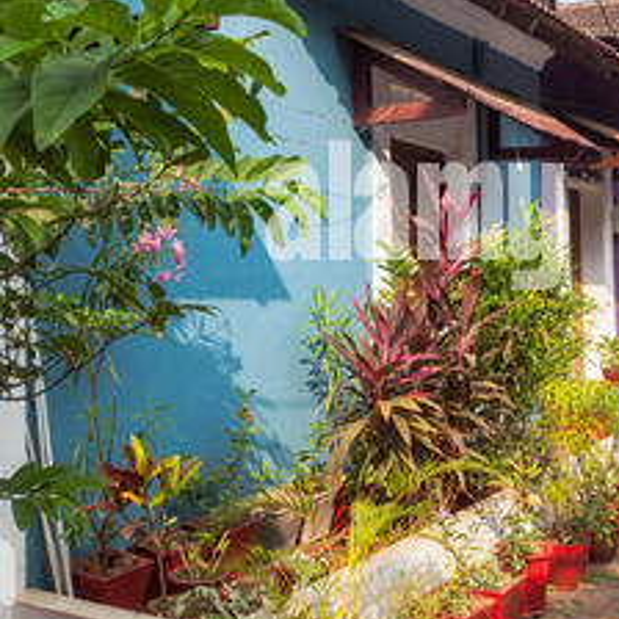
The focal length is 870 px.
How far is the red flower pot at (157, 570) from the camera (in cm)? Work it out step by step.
Opposite edges: (150, 544), (150, 599)
Real size ≈ 25.3 cm
Apparent size = 599 - 544 = 55 px
Distance = focal length · real size / apparent size = 870 · 25.3 / 55 = 400.2 cm
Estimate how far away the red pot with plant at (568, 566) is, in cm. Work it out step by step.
Opposite edges: (568, 543), (568, 591)
Real size ≈ 28.2 cm
Apparent size = 591 - 543 = 48 px
Distance = focal length · real size / apparent size = 870 · 28.2 / 48 = 511.1 cm
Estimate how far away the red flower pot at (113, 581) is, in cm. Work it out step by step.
Opposite edges: (72, 581), (153, 581)
Real size ≈ 34.1 cm
Apparent size = 153 - 72 = 81 px
Distance = focal length · real size / apparent size = 870 · 34.1 / 81 = 366.3 cm
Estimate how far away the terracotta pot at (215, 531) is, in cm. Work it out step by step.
Opposite edges: (186, 541), (260, 529)
Real size ≈ 36.6 cm
Apparent size = √((260 - 186)² + (541 - 529)²) = 75 px
Distance = focal length · real size / apparent size = 870 · 36.6 / 75 = 424.6 cm
